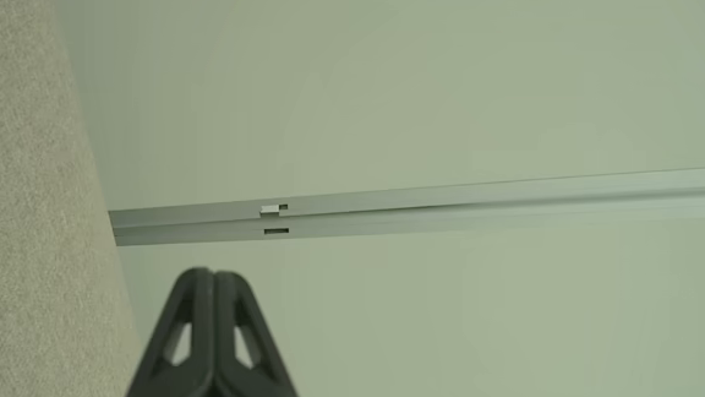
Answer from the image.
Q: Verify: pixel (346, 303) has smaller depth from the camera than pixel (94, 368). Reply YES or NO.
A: NO
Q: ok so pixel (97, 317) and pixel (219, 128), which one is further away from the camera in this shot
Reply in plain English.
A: Farther: pixel (219, 128)
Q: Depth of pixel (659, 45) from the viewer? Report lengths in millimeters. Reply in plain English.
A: Depth: 674 millimetres.
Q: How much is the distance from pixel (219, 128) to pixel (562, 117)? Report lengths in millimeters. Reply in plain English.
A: About 358 millimetres, straight-line.
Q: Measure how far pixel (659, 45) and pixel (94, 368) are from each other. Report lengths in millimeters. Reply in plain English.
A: Best guess: 605 millimetres.
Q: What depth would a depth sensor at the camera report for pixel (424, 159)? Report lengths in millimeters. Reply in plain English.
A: 720 millimetres from the camera.
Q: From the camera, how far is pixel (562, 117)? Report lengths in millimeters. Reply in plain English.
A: It's about 705 millimetres away.
